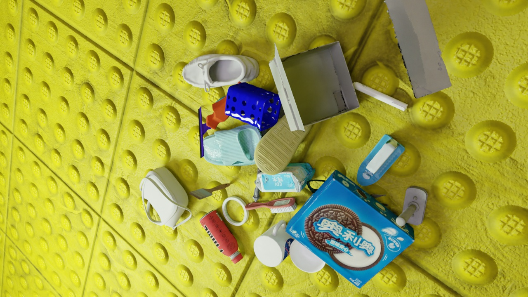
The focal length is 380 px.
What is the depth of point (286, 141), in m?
0.93
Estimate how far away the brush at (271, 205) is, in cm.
107.8
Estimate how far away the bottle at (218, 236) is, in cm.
118.5
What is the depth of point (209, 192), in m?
1.10
